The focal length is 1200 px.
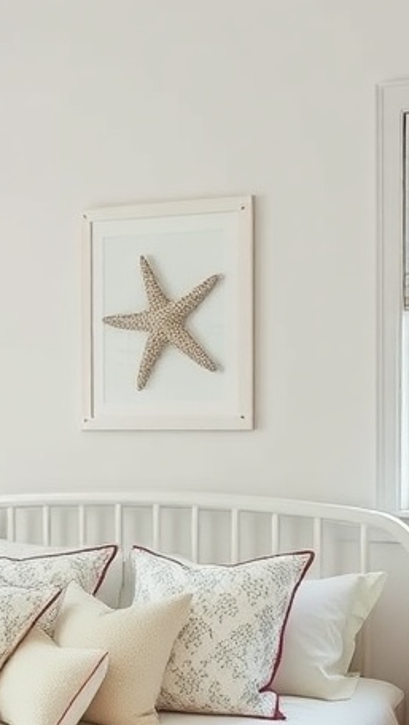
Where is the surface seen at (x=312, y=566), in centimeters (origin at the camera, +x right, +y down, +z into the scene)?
(32, 60, 349)

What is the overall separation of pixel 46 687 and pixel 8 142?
6.98 feet

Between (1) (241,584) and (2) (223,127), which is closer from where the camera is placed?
(1) (241,584)

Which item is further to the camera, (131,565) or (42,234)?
(42,234)

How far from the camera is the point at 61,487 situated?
156 inches

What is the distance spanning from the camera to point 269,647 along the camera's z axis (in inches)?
116

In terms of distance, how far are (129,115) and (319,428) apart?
46.8 inches

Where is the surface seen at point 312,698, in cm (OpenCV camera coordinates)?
(28, 87, 302)

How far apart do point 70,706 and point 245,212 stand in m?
1.71

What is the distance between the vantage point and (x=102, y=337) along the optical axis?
155 inches

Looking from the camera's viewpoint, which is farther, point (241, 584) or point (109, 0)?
point (109, 0)

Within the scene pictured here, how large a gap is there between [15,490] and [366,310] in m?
1.35

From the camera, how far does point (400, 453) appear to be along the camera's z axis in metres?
3.51

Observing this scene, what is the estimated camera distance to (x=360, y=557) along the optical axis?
3.47m

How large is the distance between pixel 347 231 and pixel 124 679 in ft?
5.11

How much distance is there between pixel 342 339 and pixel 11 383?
1.18 metres

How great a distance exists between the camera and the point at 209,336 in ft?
12.4

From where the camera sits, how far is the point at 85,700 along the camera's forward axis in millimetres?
2637

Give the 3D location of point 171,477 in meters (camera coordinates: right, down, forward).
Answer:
(-0.11, 0.37, 3.82)

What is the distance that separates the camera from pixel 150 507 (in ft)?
12.4

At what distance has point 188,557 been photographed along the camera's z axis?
3.71 meters
